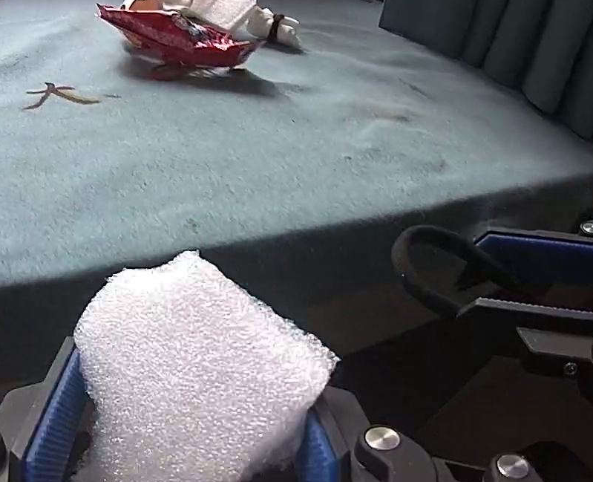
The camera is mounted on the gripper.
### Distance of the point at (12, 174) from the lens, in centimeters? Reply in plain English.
The camera sees the point at (12, 174) at a depth of 17.3 centimeters.

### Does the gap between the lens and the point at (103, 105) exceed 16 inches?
No

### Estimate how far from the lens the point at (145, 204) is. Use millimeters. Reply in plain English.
Measured from the camera, the point at (145, 204) is 181 millimeters away.

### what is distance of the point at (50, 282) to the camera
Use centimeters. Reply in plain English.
Measured from the camera, the point at (50, 282) is 14.2 centimeters away.

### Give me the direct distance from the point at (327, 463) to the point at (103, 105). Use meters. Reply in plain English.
The actual distance between the point at (327, 463) and the point at (103, 105) is close to 0.227 meters.

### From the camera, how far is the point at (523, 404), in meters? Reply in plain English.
The range from the camera to the point at (523, 404) is 1.165 meters.

